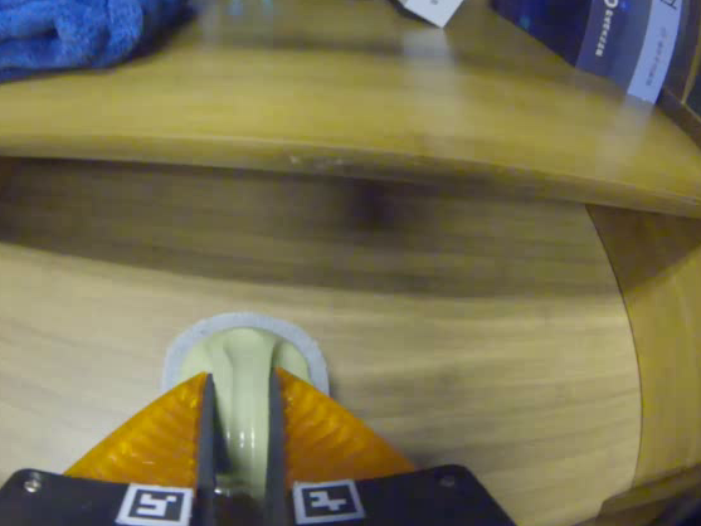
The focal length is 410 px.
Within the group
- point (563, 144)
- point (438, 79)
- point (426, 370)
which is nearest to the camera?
point (563, 144)

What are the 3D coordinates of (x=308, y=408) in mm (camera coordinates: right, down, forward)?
(-11, 52, 121)

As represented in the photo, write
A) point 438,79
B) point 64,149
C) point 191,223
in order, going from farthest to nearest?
point 191,223
point 438,79
point 64,149

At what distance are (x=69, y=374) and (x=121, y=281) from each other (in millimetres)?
70

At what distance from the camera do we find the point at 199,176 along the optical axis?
0.870 ft

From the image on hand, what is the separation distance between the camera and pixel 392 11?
0.851ft

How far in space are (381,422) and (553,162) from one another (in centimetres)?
14.7

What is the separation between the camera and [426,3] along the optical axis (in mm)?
226

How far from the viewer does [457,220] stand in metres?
0.269

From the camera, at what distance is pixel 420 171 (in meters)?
0.135

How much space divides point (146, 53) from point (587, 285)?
31.8 cm

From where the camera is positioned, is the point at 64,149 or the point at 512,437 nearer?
the point at 64,149

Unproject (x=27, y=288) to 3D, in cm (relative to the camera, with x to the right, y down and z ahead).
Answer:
(-19.1, 2.4, 19.2)

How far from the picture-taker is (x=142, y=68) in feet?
0.524

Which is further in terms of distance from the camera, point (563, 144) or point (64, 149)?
point (563, 144)

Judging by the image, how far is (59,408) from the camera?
0.515 feet

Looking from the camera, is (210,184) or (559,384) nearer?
(559,384)

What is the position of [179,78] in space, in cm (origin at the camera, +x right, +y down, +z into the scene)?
(-7.3, -9.5, 15.4)

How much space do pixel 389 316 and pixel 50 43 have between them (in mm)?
238

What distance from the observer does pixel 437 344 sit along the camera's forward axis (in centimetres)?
21.2

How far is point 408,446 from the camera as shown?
0.580ft

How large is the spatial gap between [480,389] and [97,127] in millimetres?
223

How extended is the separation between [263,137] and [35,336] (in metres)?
0.180
